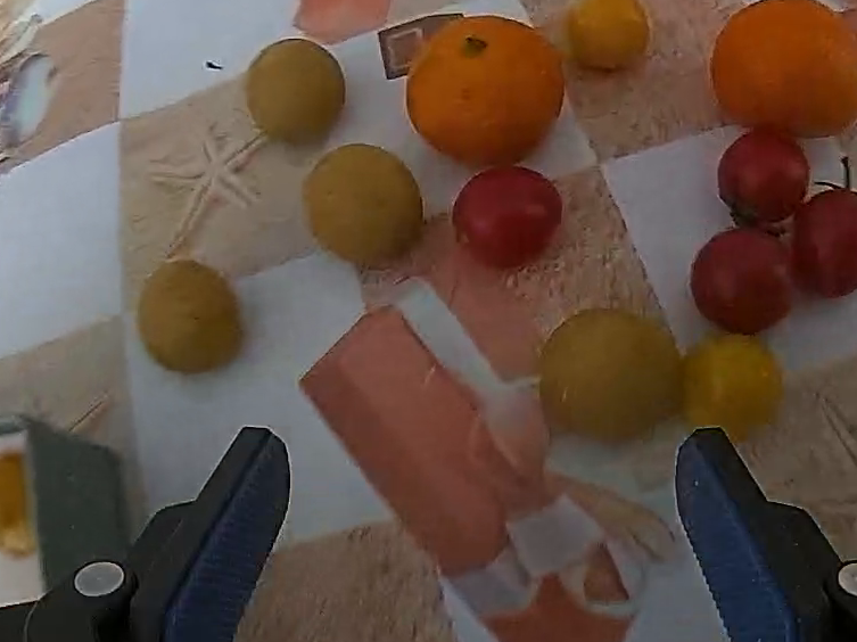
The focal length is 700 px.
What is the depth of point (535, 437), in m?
0.14
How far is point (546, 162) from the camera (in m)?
0.17
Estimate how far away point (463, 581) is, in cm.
13.3
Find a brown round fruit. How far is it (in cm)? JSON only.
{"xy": [610, 369], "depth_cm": 12.9}
